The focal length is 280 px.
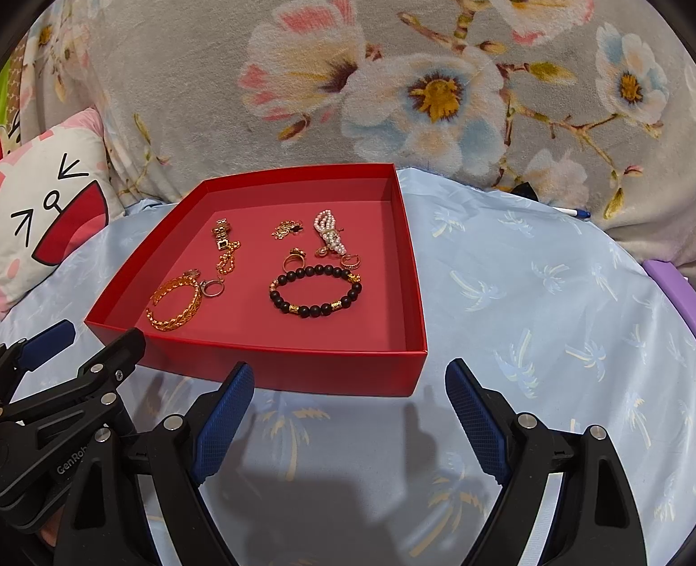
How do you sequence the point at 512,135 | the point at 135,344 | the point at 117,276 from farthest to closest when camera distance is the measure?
the point at 512,135 → the point at 117,276 → the point at 135,344

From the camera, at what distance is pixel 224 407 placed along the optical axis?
0.079 m

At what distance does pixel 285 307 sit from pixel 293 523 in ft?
0.483

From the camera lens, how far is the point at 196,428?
6.5 centimetres

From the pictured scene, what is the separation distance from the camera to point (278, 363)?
5.23 inches

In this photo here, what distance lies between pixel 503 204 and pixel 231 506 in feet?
1.304

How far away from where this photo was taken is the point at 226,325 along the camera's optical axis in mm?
200

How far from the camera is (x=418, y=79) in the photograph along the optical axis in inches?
10.53

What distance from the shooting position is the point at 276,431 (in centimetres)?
13.8

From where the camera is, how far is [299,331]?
0.194m

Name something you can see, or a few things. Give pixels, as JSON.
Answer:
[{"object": "pen", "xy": [571, 211]}]

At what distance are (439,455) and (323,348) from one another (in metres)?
0.101

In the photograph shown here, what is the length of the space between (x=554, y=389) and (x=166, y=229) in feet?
1.236

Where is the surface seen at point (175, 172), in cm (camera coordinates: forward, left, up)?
(40.4, 31.1, 20.2)

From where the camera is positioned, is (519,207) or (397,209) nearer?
(397,209)

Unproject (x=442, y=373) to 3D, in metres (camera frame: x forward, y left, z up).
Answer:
(0.164, -0.061, -0.058)

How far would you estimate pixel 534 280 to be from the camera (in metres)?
0.217

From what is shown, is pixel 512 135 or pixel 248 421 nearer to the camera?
pixel 248 421
